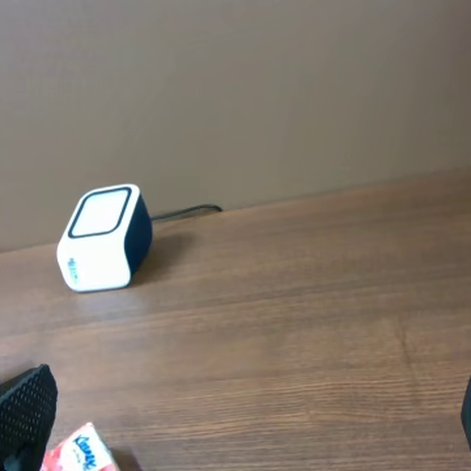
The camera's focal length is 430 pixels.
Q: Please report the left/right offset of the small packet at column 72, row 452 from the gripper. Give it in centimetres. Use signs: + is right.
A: -11.8
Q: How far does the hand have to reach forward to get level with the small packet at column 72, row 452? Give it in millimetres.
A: 112
